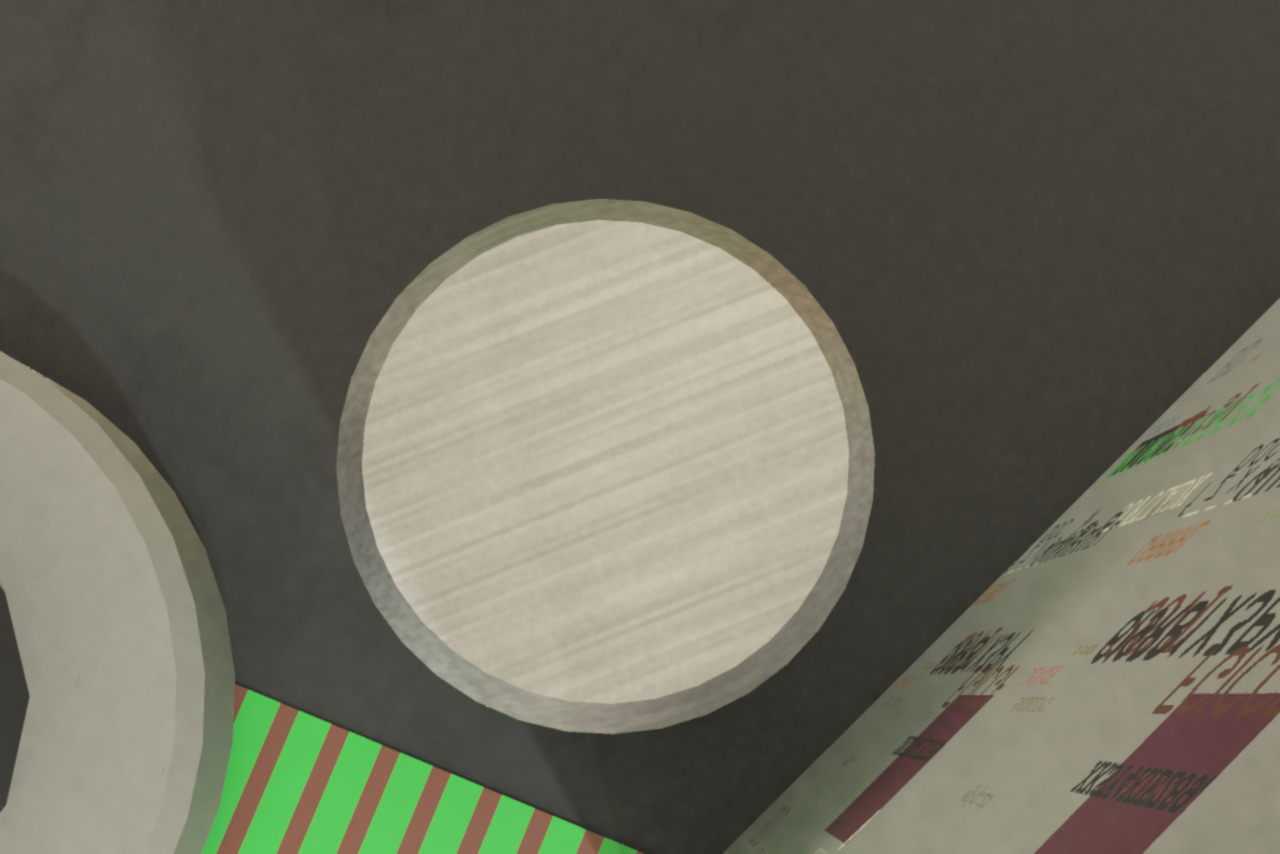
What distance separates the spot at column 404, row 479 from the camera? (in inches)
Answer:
Around 10.6 inches.
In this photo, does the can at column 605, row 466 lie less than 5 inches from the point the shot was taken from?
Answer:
No.
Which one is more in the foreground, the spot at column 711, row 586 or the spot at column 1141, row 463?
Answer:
The spot at column 711, row 586.
